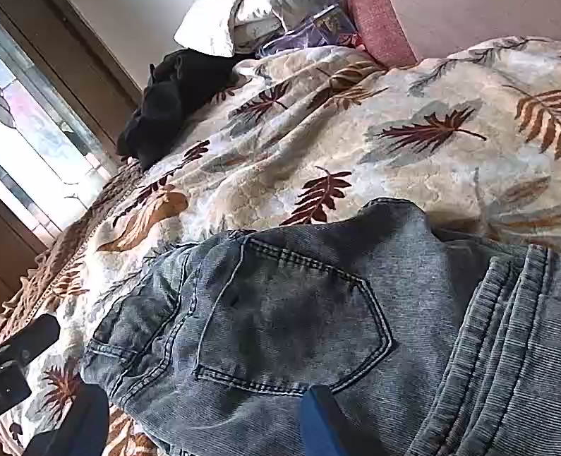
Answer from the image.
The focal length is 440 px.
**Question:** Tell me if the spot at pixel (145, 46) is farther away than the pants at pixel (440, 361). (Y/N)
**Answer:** Y.

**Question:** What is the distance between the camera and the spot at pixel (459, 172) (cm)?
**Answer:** Its depth is about 38.9cm.

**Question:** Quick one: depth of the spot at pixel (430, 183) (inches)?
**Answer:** Depth: 15.7in.

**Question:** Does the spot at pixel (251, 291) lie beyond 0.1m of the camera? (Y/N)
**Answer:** Y.

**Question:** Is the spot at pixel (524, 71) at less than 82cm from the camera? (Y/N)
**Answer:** Y.

